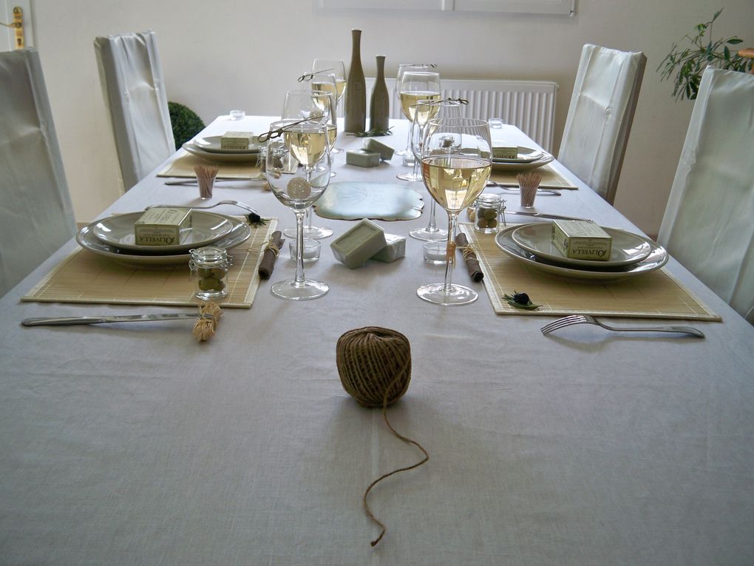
- does the camera sit more than 3 m from the white dinner plate at (x=154, y=259)
A: No
B: Yes
- A
- Looking at this photo, would you say the spot at (x=138, y=403) is nearer to the camera than the bamboo placemat at (x=582, y=294)?
A: No
B: Yes
- B
- Which object lies further away from the lens, the spot at (x=209, y=484) or the stacked plate at (x=141, y=256)?
A: the spot at (x=209, y=484)
B: the stacked plate at (x=141, y=256)
- B
